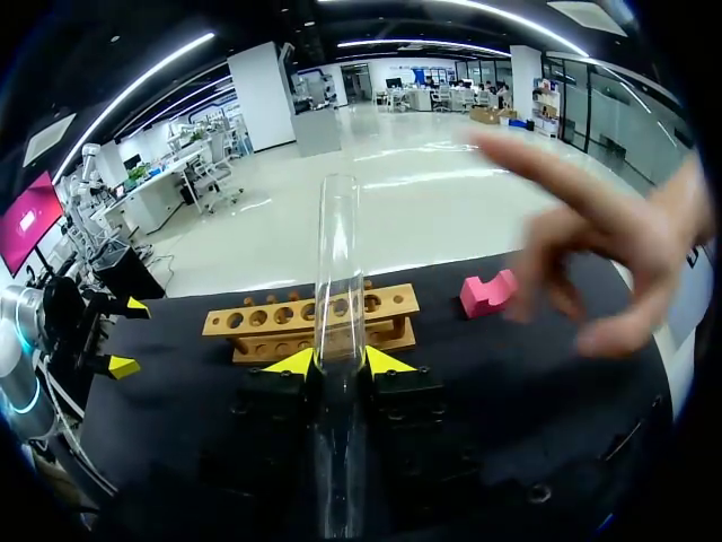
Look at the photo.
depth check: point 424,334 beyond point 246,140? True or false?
False
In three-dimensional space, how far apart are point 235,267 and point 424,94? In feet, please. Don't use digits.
Twenty feet
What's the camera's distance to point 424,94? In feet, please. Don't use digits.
Sixteen feet
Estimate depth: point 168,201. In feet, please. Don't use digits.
Ten feet
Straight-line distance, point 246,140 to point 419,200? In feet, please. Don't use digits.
Fourteen feet
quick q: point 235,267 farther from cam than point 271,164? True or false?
False
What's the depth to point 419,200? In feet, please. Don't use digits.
Seven feet
